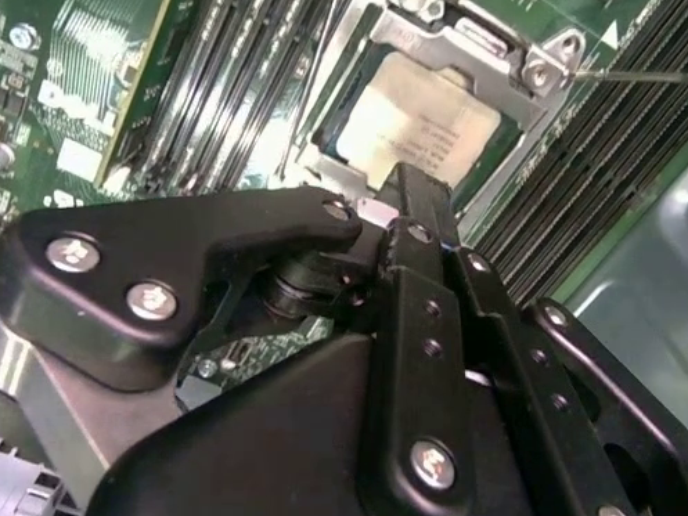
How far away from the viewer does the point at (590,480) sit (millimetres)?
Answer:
73 millimetres
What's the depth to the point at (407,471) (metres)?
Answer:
0.063 metres
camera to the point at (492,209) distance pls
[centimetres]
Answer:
19.5 centimetres
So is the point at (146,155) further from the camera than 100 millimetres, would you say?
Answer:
yes
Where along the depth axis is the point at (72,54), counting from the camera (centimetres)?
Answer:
17.5 centimetres
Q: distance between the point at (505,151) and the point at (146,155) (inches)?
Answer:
4.7 inches
